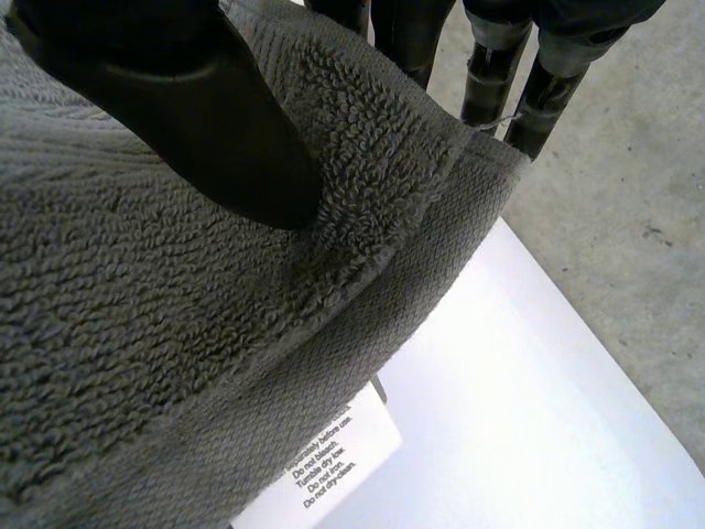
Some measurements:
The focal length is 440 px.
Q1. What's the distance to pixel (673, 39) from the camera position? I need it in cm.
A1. Estimated at 39.5 centimetres.

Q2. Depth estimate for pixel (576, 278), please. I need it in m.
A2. I'd say 0.473 metres.

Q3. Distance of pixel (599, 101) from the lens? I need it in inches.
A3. The depth is 17.0 inches.

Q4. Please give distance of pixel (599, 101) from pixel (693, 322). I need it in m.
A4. approx 0.238 metres

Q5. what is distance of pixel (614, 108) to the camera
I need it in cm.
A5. Pixel (614, 108) sits about 42.8 centimetres away.

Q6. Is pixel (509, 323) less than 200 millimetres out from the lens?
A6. No.

